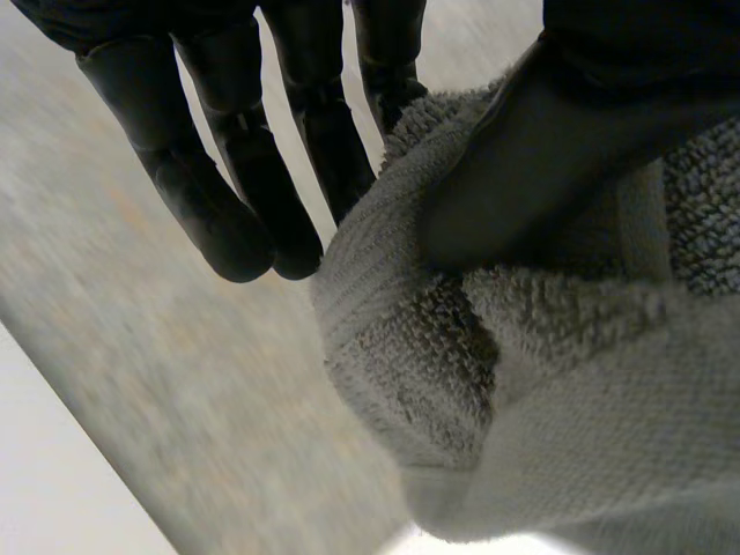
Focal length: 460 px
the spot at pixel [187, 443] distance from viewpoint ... 62.4 centimeters
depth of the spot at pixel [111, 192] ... 63.7 centimeters
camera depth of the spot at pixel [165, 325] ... 63.2 centimeters
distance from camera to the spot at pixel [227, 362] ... 63.6 centimeters
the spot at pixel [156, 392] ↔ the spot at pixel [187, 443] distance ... 8.3 centimeters
